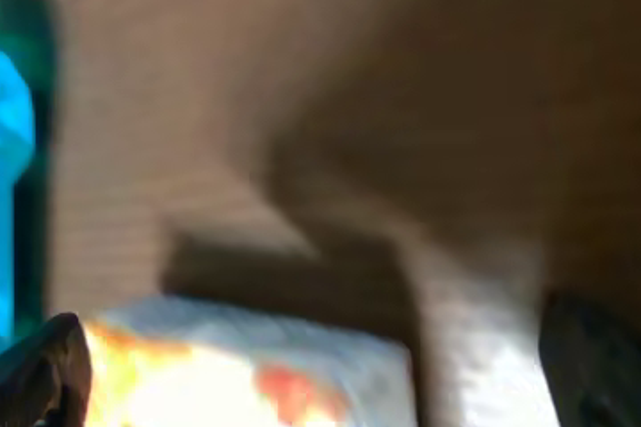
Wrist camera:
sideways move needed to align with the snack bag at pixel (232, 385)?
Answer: 0.012 m left.
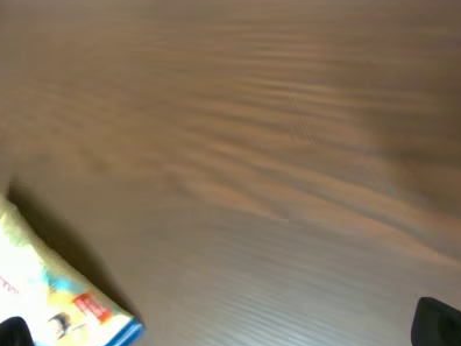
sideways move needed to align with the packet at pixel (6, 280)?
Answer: 0.170 m left.
